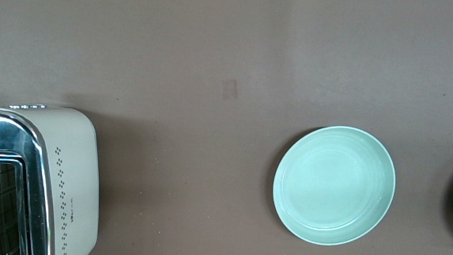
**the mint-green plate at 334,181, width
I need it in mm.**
about 198 millimeters

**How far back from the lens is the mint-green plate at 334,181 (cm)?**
about 50.8 centimeters

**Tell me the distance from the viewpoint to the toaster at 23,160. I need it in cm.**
about 31.7 centimeters

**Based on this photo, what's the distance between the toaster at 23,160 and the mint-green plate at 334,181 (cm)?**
about 45.0 centimeters

